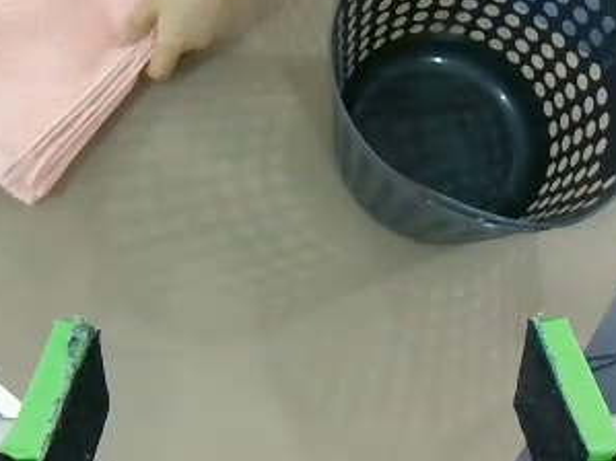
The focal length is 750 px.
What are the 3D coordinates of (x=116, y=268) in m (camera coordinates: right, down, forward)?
(-0.169, 0.036, 0.647)

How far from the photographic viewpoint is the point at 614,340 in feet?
5.194

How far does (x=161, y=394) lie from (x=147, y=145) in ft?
0.739

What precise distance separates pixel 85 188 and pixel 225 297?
0.531 ft

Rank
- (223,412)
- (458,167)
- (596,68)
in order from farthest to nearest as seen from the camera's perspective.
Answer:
(458,167) > (223,412) > (596,68)

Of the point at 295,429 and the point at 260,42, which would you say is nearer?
the point at 295,429

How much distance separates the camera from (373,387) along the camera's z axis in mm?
645

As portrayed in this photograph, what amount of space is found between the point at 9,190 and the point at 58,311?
0.116 meters

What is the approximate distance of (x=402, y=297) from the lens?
66.1 cm

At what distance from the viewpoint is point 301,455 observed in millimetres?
628

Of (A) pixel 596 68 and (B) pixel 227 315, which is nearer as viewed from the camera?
(A) pixel 596 68

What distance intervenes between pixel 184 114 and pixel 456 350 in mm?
329

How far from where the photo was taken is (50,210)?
0.651 metres

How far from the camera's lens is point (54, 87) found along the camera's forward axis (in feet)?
2.030

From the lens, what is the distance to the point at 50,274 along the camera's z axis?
64.0cm

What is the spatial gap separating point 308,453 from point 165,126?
321 millimetres

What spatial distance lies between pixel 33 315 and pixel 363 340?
0.293m

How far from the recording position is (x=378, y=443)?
636 millimetres

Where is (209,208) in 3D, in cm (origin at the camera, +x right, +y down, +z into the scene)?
(-8.8, -1.9, 66.2)

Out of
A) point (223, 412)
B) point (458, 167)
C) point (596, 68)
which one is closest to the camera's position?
point (596, 68)

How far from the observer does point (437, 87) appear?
69.5 cm

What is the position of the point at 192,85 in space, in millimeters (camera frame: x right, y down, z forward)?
(-108, -135, 683)
